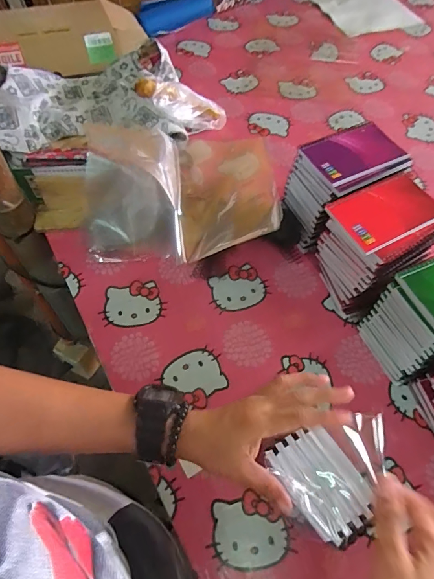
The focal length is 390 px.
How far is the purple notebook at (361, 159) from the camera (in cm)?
54.5
